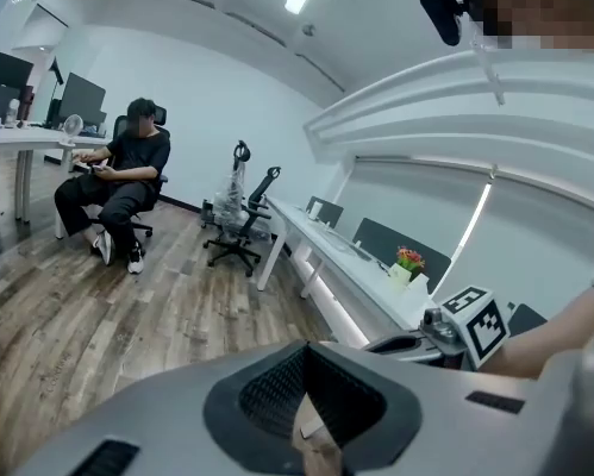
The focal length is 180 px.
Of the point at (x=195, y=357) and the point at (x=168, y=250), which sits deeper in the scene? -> The point at (x=168, y=250).
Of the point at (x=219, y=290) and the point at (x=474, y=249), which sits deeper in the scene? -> The point at (x=219, y=290).
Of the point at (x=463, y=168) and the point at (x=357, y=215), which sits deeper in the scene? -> The point at (x=357, y=215).
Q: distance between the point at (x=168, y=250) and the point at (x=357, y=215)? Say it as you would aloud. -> Two hundred centimetres.
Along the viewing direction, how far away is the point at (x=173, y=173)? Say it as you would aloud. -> Two hundred forty-four centimetres.
